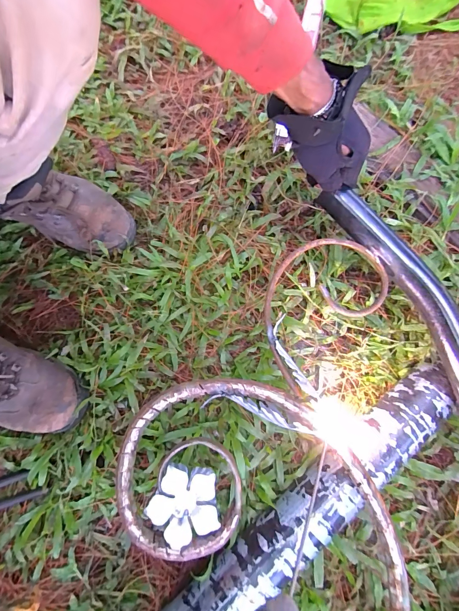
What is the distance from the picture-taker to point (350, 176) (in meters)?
0.425

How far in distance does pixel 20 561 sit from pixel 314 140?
64.2 centimetres

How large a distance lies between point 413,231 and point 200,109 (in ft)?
1.421

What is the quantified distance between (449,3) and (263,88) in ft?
2.026

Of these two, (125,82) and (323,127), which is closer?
(323,127)

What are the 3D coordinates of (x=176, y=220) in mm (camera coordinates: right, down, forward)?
(-93, -148, 554)

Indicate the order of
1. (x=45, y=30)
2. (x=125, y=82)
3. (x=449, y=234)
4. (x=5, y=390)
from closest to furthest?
(x=45, y=30)
(x=5, y=390)
(x=449, y=234)
(x=125, y=82)

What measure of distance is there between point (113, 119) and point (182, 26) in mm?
376

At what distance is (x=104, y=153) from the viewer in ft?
1.804

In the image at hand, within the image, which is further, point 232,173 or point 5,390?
point 232,173

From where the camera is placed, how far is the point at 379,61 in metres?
0.609

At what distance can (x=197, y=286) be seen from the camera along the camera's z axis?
508 mm

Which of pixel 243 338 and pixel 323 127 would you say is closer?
pixel 323 127

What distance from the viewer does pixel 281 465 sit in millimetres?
445

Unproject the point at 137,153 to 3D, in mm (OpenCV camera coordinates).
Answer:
(-163, -271, 564)

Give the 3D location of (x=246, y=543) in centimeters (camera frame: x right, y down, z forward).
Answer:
(2.2, 30.0, 40.0)

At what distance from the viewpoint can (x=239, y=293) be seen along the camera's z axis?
1.707 ft

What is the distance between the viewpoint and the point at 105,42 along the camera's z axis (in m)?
0.616

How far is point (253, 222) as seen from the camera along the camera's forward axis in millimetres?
549

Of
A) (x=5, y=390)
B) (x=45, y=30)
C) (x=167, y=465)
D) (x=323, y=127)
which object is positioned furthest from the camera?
(x=5, y=390)

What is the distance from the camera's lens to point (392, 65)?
0.606 meters

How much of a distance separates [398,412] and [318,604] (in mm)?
263

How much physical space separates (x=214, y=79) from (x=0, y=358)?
0.589 metres
